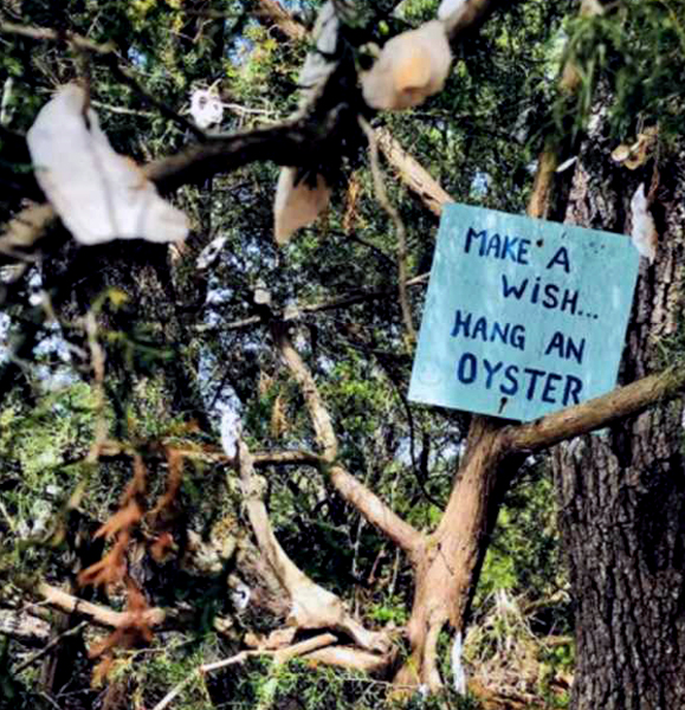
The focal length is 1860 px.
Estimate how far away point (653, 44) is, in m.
1.790
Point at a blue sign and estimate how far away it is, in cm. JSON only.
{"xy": [521, 314], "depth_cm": 263.9}
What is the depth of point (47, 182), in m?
1.592
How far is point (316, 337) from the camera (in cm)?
386.2
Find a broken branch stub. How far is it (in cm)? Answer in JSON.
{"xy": [292, 578], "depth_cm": 291.3}
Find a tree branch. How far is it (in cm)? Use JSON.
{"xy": [336, 469], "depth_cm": 306.5}
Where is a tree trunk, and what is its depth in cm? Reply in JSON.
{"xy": [457, 549], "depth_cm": 284.3}
